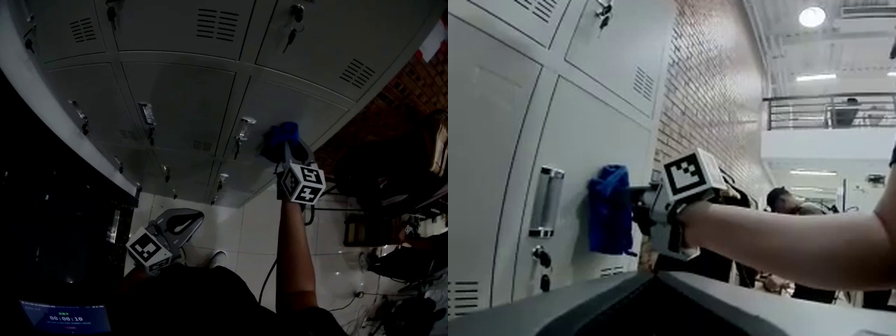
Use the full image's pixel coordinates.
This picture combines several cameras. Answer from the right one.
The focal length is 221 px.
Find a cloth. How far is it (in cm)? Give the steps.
Location: (610, 209)
Endpoints: (609, 165), (609, 254)
Size in the image = 254 − 165 = 89 px
Real size ≈ 16.3 cm
Distance = focal length × real size / size in the image = 221 × 16.3 / 89 = 40.5 cm
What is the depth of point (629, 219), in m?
0.39
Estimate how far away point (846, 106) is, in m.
3.65
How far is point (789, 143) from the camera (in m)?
4.08
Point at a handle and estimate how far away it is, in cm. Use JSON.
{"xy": [546, 203], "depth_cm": 31.3}
